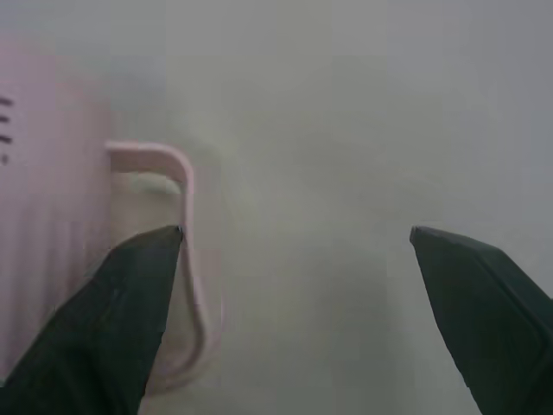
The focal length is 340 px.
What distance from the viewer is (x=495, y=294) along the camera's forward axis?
0.217 feet

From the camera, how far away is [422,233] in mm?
98

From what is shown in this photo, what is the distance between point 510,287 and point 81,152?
103mm

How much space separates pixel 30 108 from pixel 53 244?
0.033 metres

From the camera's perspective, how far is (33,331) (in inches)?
2.70

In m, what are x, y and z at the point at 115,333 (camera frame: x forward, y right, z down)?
(0.060, -0.029, 0.022)

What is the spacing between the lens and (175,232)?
0.090m

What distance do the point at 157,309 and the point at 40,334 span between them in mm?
25

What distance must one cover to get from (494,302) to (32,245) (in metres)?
0.096

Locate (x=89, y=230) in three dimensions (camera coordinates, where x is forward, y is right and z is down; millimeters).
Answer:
(86, -47, 5)

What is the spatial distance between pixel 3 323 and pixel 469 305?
0.095 metres

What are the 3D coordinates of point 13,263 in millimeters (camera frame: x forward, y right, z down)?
(68, -53, 11)

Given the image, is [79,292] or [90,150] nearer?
[79,292]

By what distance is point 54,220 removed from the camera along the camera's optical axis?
77mm

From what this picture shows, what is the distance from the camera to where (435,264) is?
3.53 inches

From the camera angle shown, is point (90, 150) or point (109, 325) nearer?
point (109, 325)

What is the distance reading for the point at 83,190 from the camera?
0.086m

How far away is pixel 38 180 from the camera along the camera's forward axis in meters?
0.076

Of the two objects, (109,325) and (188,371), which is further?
(188,371)

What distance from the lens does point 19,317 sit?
2.66 inches

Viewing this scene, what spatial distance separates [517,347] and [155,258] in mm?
74
